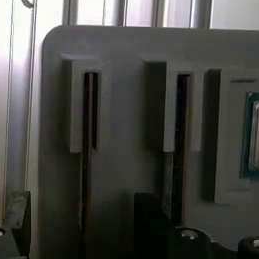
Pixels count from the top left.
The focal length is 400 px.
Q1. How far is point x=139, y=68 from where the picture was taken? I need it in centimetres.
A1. 17.2cm

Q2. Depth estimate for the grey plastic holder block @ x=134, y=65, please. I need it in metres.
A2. 0.171m

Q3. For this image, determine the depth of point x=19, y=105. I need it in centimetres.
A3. 16.7cm

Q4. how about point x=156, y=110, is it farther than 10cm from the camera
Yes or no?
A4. Yes

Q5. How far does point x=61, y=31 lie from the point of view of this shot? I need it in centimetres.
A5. 16.3cm

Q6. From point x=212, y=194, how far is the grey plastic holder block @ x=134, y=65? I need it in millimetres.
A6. 65mm

